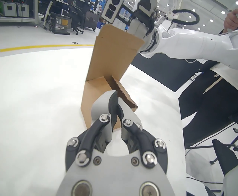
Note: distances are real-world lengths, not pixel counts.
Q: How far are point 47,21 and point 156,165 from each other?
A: About 332.3 centimeters
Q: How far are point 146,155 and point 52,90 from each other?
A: About 26.1 centimeters
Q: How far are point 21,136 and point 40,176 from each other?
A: About 7.4 centimeters
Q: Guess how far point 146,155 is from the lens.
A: About 6.1 centimeters
